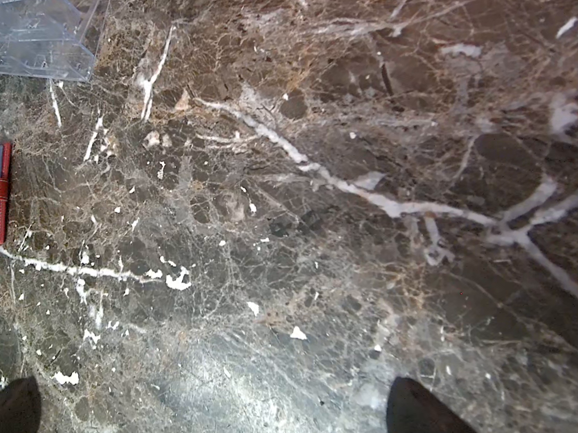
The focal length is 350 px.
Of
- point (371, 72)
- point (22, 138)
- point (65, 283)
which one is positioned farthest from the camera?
point (22, 138)

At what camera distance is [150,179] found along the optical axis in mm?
244

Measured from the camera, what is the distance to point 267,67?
0.217 m

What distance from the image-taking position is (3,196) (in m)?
0.309

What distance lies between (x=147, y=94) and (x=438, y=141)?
0.653 feet

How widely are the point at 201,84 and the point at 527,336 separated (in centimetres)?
21.2

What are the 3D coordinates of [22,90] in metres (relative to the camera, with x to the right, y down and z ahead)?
(-0.292, -0.130, 0.325)

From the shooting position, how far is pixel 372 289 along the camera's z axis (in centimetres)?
18.6

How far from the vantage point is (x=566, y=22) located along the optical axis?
170 millimetres

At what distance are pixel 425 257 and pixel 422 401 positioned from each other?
9.4cm

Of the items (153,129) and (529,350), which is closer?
(529,350)

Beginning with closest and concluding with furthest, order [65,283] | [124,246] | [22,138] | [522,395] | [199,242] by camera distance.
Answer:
[522,395]
[199,242]
[124,246]
[65,283]
[22,138]

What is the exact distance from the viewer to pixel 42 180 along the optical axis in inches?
11.55

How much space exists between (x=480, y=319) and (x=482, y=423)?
0.039m

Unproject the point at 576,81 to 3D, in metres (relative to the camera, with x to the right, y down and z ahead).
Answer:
(0.112, -0.052, 0.168)

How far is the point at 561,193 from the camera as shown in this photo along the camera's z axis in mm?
166

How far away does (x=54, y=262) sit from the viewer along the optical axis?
27.6 centimetres

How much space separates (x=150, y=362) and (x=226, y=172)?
131mm

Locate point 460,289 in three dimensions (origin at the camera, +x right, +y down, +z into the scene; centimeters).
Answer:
(7.1, 2.9, 17.4)

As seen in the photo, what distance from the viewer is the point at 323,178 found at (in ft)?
0.653

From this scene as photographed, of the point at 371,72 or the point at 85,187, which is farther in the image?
the point at 85,187

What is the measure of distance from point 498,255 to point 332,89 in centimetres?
10.6

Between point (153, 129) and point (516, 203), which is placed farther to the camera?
point (153, 129)
